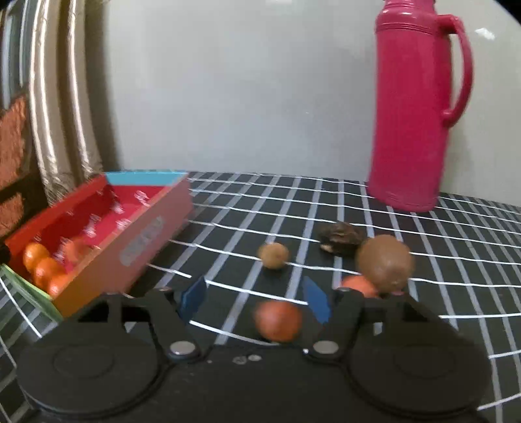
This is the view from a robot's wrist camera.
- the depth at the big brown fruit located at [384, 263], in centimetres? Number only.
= 17.5
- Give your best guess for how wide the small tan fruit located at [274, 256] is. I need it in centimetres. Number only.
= 3.0
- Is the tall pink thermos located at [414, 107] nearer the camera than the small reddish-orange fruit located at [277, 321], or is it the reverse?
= small reddish-orange fruit
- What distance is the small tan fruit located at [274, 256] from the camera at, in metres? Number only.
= 0.224
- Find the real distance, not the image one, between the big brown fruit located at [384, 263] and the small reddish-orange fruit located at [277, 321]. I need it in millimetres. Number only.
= 99
